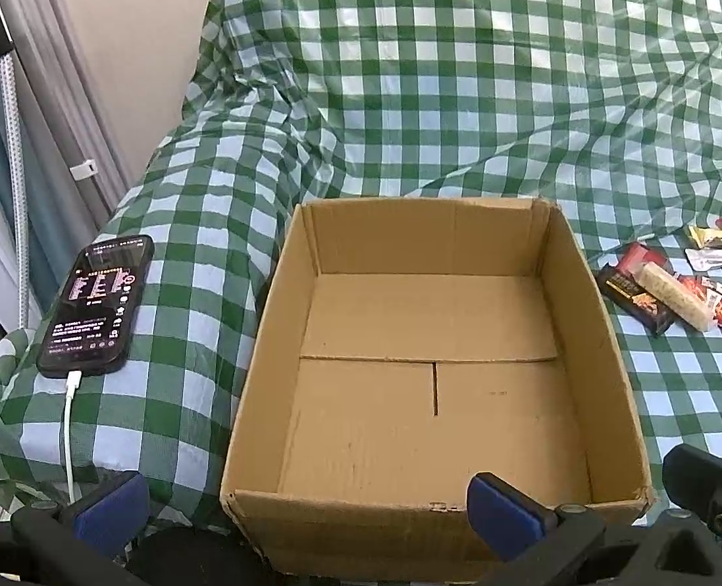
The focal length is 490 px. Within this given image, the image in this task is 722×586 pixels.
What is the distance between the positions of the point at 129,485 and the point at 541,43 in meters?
0.817

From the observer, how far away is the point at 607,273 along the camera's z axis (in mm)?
598

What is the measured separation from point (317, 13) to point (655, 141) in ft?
1.887

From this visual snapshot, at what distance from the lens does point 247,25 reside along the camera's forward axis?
0.714m

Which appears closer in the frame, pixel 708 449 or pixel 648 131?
pixel 708 449

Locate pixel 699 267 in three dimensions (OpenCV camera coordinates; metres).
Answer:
(0.502, -0.056, 0.600)

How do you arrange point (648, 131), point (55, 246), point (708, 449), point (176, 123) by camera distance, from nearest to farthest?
point (708, 449), point (648, 131), point (55, 246), point (176, 123)

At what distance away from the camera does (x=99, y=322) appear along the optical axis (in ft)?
1.157

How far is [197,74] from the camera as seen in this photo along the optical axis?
83.4cm

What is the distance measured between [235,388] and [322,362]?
0.357ft

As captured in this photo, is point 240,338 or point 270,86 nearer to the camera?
point 240,338

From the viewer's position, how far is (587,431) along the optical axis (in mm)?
383

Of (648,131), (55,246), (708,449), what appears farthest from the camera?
(55,246)

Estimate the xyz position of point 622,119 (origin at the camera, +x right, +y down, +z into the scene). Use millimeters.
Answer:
(419, -287, 669)

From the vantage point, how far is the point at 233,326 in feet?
1.415

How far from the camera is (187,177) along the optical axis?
0.542 meters

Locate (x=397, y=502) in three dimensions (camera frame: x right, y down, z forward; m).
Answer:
(0.032, 0.167, 0.370)

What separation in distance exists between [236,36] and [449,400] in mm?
659

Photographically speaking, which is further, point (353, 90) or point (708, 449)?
point (353, 90)

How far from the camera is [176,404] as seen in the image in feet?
1.118

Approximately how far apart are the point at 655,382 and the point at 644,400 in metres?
0.033

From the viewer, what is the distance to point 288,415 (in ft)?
1.440

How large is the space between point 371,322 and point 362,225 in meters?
0.110
